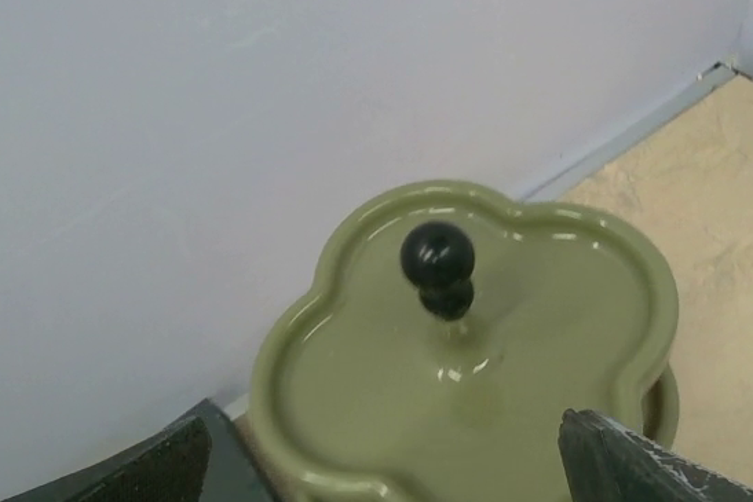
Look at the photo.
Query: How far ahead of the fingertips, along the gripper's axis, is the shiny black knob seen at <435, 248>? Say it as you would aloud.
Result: Nine centimetres.
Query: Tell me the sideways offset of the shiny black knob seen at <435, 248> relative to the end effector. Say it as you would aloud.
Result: Right by one centimetre.
